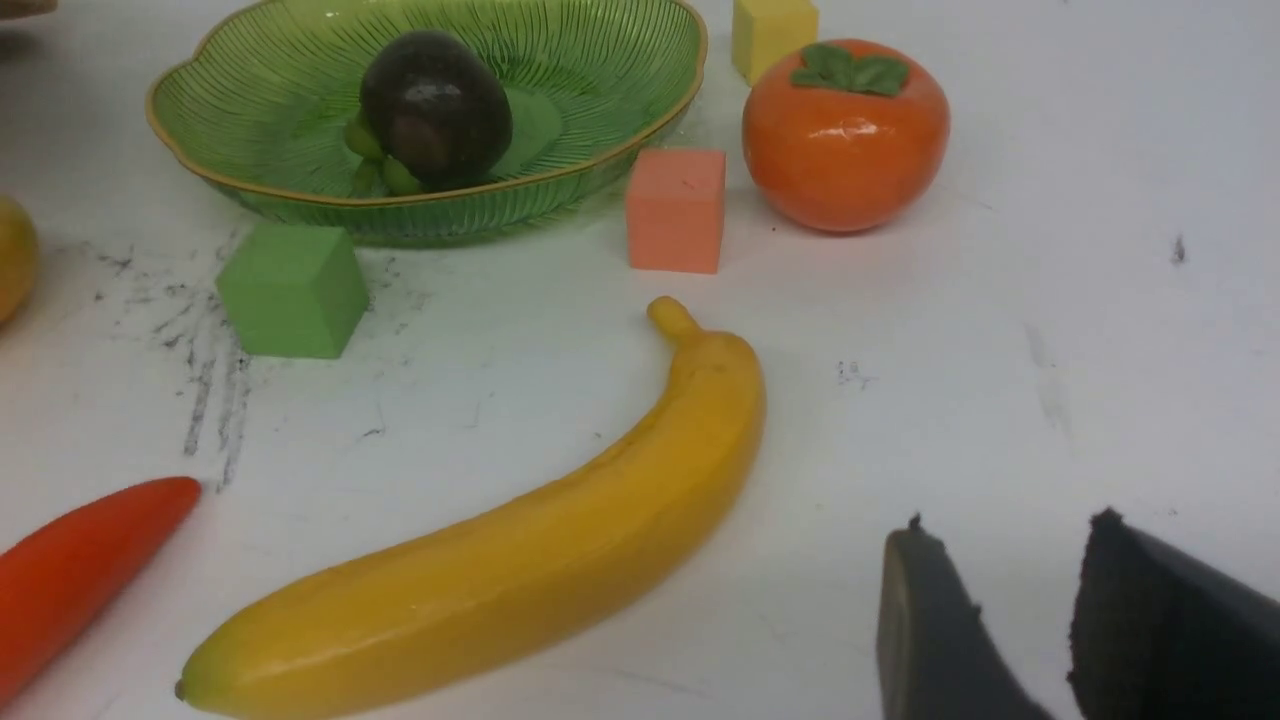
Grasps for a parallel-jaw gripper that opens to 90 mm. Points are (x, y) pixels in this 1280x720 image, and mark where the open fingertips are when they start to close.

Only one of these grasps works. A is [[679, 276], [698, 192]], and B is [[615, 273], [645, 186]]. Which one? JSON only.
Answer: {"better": "A", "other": "blocked"}

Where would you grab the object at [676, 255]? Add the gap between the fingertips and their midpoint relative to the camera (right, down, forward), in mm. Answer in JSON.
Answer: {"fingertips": [[616, 255], [745, 237]], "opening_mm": 51, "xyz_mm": [8, -51, 353]}

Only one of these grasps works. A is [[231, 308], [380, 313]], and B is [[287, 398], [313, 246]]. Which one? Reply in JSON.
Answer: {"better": "A", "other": "blocked"}

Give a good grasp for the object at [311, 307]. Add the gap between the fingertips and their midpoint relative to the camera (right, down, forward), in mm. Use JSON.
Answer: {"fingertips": [[199, 330], [404, 299]], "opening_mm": 73, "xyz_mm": [-131, -23, 334]}

